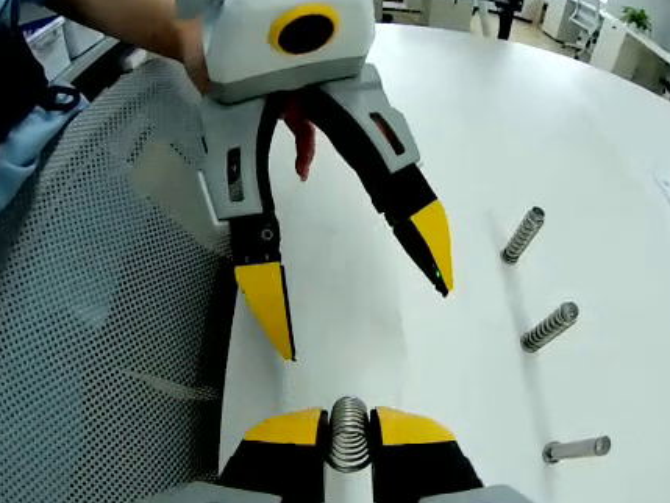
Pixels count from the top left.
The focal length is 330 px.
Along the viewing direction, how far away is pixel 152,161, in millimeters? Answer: 221 millimeters
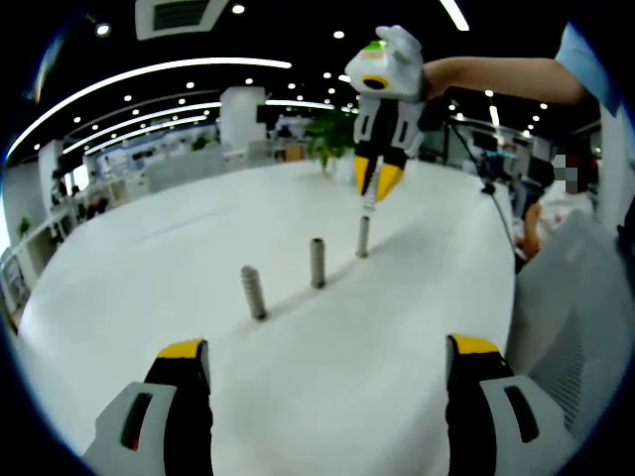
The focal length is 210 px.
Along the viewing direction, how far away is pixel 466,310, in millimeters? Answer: 188 millimeters
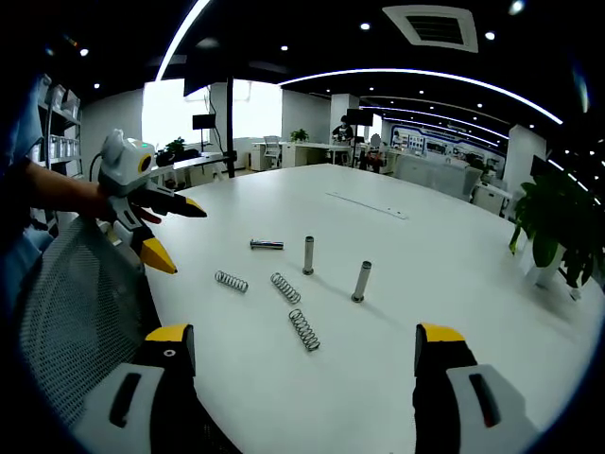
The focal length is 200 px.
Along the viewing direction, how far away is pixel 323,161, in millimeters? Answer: 4297 millimeters
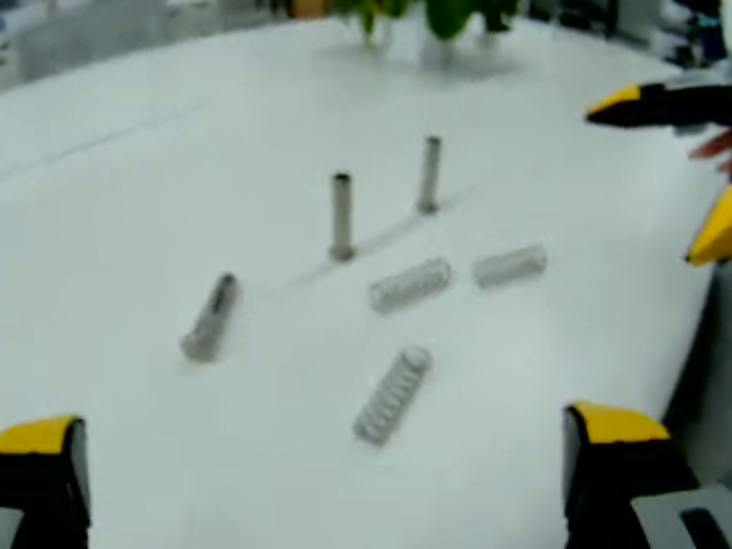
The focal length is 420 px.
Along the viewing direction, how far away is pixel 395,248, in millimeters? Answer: 287 millimeters
